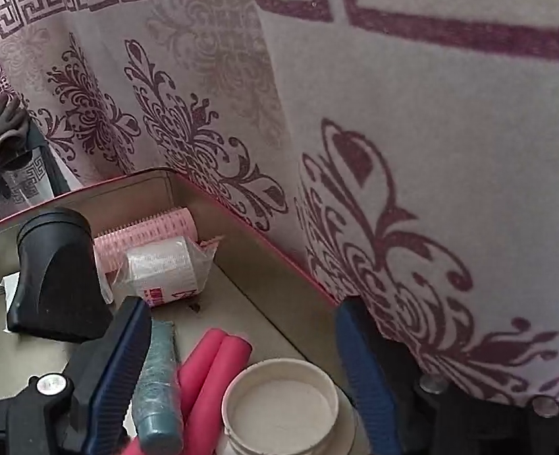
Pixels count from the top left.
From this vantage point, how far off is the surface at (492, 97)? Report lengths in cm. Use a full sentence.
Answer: From where the picture was taken, the surface at (492, 97) is about 4.2 centimeters away.
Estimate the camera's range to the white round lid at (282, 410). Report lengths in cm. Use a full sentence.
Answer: Looking through the camera, the white round lid at (282, 410) is about 16.6 centimeters away.
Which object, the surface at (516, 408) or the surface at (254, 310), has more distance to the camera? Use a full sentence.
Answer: Between the surface at (516, 408) and the surface at (254, 310), the more distant from the lens is the surface at (254, 310).
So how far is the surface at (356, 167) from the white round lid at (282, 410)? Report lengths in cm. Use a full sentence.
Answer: From the surface at (356, 167) to the white round lid at (282, 410) it is 12.9 centimeters.
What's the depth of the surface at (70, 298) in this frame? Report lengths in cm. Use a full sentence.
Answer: The z-distance from the camera to the surface at (70, 298) is 19.4 centimeters.
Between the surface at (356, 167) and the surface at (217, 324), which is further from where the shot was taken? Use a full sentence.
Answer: Given the surface at (217, 324) and the surface at (356, 167), the farther one from the lens is the surface at (217, 324).
